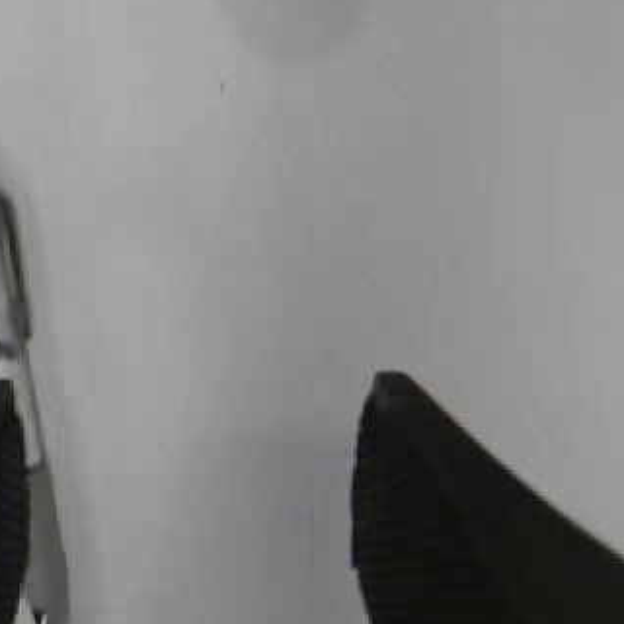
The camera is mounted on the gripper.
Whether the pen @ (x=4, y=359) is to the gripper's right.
No
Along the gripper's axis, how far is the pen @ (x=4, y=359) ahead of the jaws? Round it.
About 13 cm
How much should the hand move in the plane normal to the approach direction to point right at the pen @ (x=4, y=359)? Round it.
5 cm left, then 8 cm down
